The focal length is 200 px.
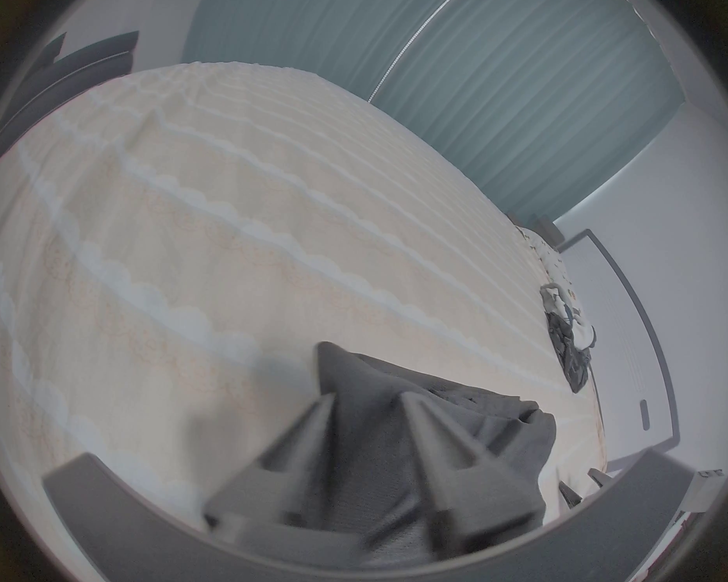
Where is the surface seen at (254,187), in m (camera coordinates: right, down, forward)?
(-0.090, -0.086, 0.145)

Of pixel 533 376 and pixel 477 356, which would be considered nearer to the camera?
pixel 477 356

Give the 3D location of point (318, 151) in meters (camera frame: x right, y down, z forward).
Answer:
(-0.059, -0.181, 0.229)

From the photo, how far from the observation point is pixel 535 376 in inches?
10.10

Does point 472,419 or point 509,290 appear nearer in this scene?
point 472,419

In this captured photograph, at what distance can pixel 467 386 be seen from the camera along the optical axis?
14.9 centimetres

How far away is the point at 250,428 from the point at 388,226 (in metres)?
0.211

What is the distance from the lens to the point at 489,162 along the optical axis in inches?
44.14

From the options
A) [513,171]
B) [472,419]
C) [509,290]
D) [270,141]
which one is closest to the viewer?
[472,419]

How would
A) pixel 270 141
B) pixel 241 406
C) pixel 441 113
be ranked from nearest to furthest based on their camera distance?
pixel 241 406 < pixel 270 141 < pixel 441 113

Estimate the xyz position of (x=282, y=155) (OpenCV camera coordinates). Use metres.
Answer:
(-0.088, -0.145, 0.185)

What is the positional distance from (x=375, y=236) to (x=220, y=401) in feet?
0.578

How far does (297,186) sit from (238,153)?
0.071 m

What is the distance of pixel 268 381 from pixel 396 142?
0.627 m

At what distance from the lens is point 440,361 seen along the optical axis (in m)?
0.159

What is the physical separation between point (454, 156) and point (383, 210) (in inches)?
54.39

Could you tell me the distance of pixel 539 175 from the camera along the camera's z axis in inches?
41.88

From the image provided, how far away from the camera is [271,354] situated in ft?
0.317

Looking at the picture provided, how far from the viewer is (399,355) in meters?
0.141

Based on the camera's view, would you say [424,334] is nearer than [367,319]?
No

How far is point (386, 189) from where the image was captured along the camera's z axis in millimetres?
265

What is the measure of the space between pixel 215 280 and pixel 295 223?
0.247 ft

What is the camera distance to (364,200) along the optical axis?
219 mm
